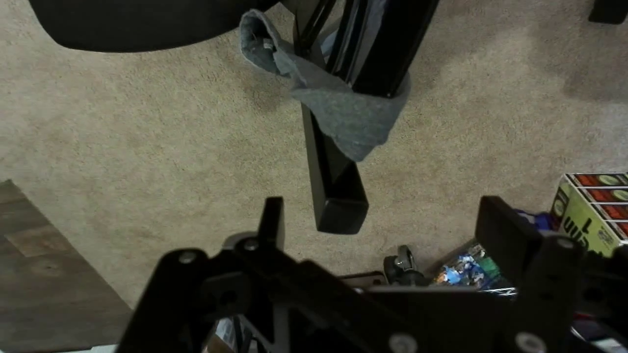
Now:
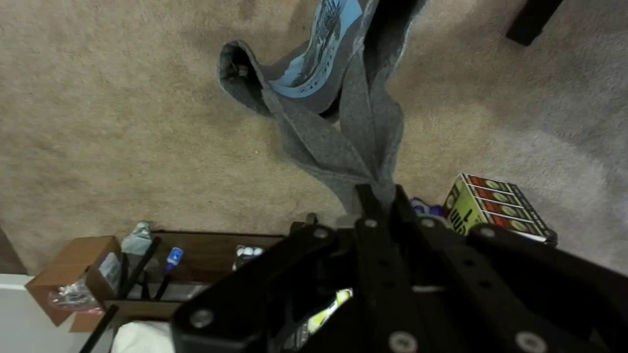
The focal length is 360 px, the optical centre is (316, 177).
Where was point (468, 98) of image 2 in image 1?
[555, 94]
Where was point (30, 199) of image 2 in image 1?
[146, 279]
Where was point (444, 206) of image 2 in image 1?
[552, 212]
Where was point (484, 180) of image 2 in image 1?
[596, 176]
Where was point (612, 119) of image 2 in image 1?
out of view
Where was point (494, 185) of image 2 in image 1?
[611, 179]
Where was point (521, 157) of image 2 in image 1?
out of view
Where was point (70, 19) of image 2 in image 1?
[142, 126]
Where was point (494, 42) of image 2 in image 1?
[574, 27]
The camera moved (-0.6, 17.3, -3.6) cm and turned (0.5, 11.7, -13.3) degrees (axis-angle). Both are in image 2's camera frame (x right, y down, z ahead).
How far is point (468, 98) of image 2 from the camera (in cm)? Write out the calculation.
In image 1: (555, 94)
Lens distortion: small
Without the rotation = (555, 94) rotated by (-0.5, -11.7, 13.3) degrees = (471, 149)
Parallax in y = 149 − 98 = 51 px
Pixels from centre = 149 − 177 = -28 px
Depth = (focal length × move down − pixels from centre × move ahead) ÷ parallax = (360 × 17.3 − (-28) × (-3.6)) ÷ 51 = (6228 − 100.8) ÷ 51 = 6127.2 ÷ 51 = 120.1 cm
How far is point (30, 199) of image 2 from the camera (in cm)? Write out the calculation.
In image 1: (146, 279)
Lens distortion: small
Without the rotation = (146, 279) rotated by (-0.5, -11.7, 13.3) degrees = (22, 240)
Parallax in y = 240 − 199 = 41 px
Pixels from centre = 240 − 177 = 63 px
Depth = (focal length × move down − pixels from centre × move ahead) ÷ parallax = (360 × 17.3 − 63 × (-3.6)) ÷ 41 = (6228 − (-226.8)) ÷ 41 = 6454.8 ÷ 41 = 157.4 cm
